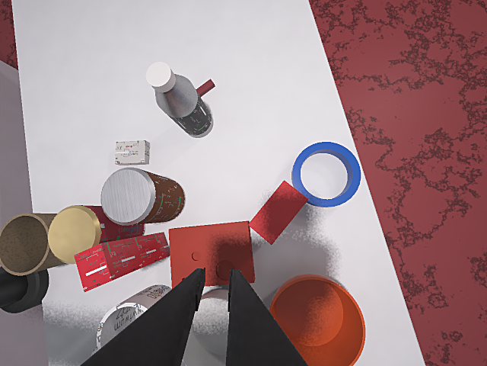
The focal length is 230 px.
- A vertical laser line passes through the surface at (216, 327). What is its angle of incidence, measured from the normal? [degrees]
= 0
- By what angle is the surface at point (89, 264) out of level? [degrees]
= 0
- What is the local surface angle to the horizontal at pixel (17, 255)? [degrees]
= 89
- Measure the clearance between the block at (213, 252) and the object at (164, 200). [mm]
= 13
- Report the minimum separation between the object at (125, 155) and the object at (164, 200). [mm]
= 34
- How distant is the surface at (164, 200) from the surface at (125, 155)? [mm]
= 146
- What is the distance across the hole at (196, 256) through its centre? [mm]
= 14
